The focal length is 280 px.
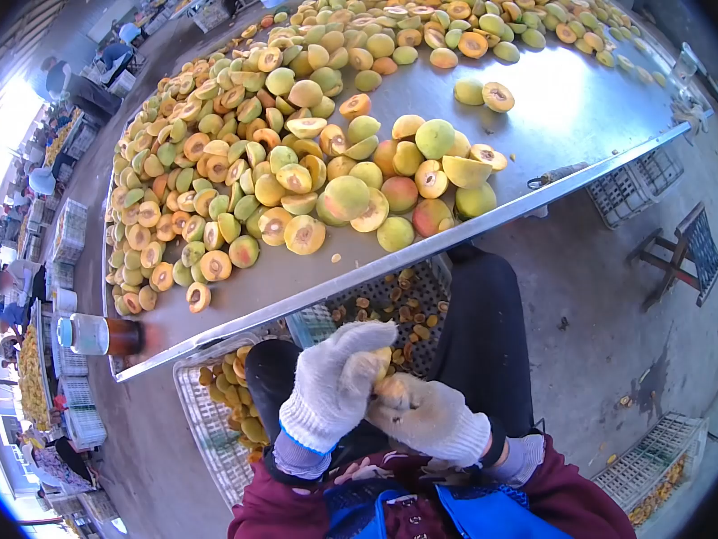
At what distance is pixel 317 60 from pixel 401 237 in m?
0.430

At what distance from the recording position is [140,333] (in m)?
0.550

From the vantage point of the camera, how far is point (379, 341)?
0.778 feet

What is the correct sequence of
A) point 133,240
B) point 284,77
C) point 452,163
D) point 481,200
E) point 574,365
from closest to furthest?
point 452,163 → point 481,200 → point 284,77 → point 133,240 → point 574,365

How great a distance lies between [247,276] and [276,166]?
0.205 metres

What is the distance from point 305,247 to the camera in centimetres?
43.1

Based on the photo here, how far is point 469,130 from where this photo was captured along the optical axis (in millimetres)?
427

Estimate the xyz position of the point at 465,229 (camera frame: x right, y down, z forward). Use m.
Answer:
(0.143, -0.053, 0.348)

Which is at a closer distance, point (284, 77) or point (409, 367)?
point (284, 77)

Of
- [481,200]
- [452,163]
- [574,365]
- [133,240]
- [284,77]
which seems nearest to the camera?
[452,163]

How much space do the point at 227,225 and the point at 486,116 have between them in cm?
51.9

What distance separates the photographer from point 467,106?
431 mm

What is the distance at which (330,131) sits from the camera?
0.438 meters

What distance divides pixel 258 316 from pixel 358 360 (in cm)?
24.2

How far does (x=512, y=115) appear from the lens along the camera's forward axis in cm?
40.5

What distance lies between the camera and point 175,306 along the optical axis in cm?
52.6

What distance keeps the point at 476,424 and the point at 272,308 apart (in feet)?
1.011

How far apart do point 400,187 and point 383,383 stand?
282mm

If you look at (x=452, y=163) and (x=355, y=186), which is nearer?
(x=452, y=163)

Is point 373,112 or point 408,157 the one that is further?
point 373,112

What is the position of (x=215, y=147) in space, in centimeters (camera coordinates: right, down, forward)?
(-30.1, -25.7, 48.2)

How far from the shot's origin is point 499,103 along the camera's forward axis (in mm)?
382

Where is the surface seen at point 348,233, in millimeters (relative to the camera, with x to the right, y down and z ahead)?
(-17, -59, 446)
